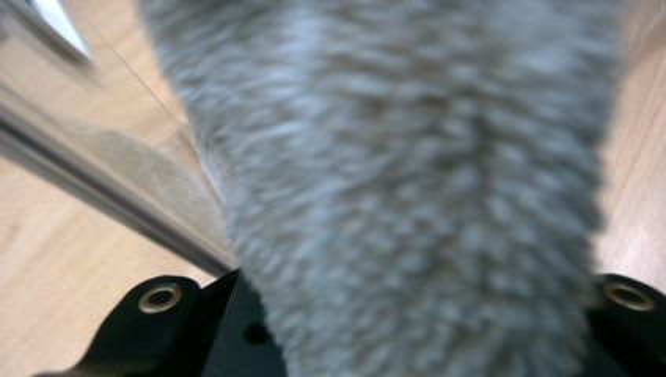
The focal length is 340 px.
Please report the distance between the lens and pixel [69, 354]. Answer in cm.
Approximately 14.5 cm.
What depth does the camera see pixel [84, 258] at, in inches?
Pixel [84, 258] sits about 6.7 in away.
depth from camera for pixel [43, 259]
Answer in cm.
Estimated at 17.6 cm.
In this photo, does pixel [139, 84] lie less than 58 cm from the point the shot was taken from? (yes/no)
Yes
